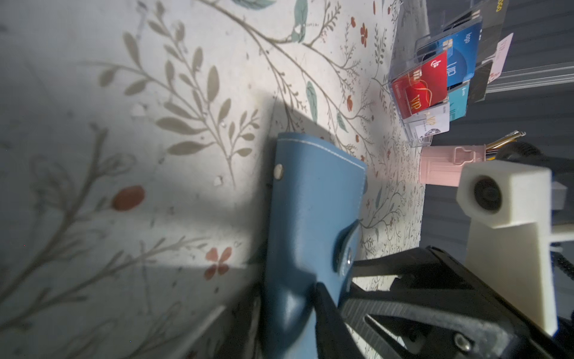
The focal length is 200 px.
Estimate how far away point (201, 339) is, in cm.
7.7
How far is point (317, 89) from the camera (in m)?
0.123
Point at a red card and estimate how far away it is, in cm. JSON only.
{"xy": [419, 87], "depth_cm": 24.6}
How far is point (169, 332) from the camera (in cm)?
6.7
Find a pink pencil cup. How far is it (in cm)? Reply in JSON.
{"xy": [443, 160], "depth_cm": 46.1}
